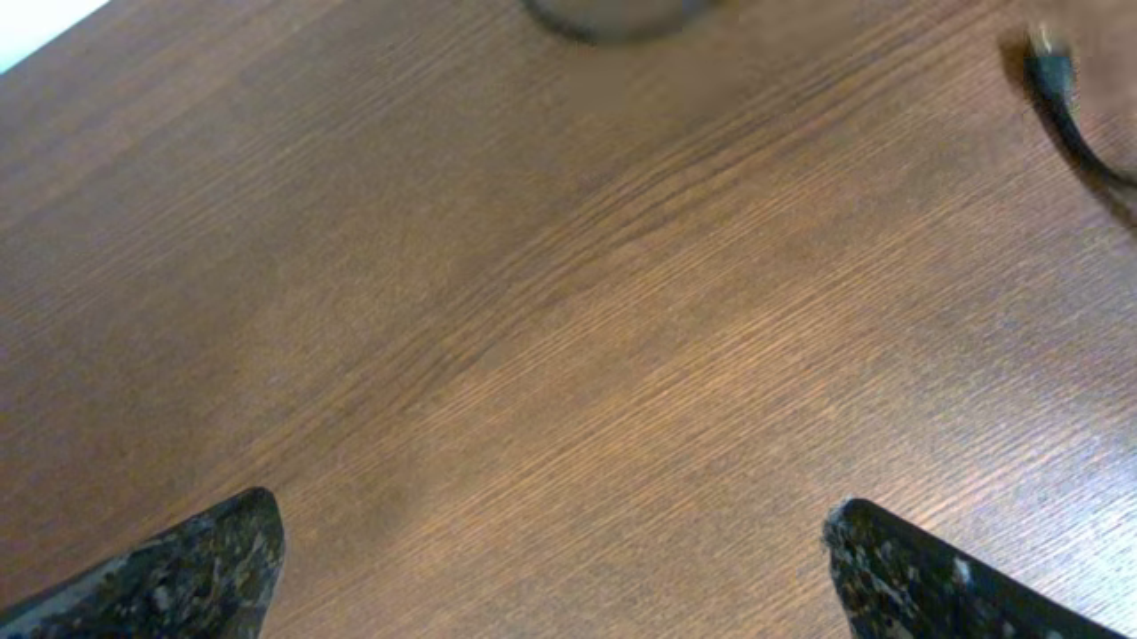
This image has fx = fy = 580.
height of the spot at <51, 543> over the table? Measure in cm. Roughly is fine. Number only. 0
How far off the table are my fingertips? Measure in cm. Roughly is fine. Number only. 17
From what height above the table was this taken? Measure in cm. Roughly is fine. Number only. 27
